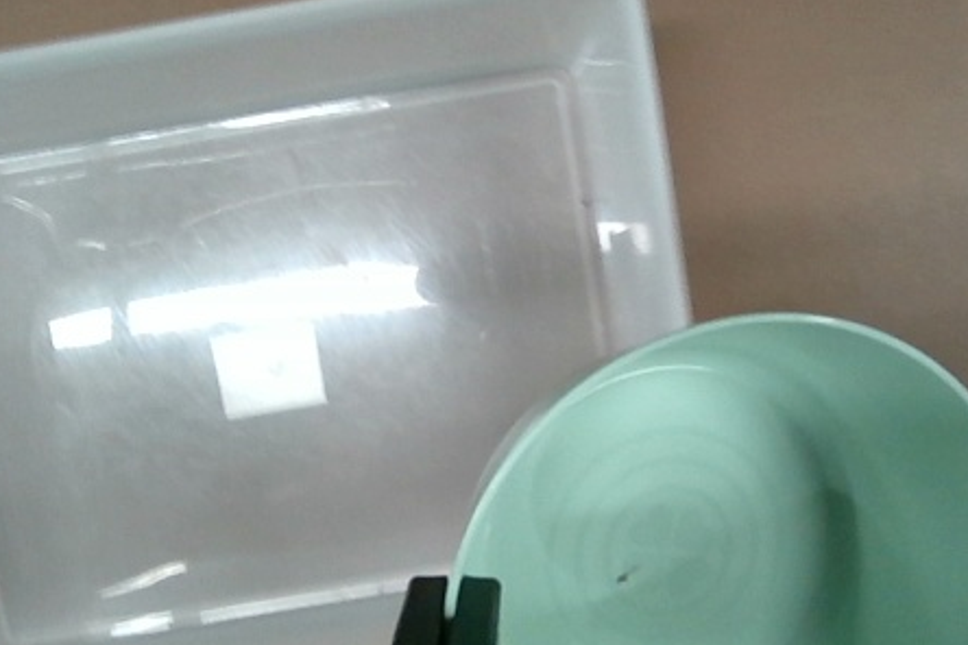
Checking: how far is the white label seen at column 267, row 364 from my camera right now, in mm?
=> 371 mm or so.
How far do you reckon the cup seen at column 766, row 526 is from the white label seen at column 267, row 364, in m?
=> The distance is about 0.236 m.
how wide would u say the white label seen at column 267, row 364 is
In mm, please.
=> I'd estimate 45 mm.
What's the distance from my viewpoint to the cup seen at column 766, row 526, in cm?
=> 21.2 cm.
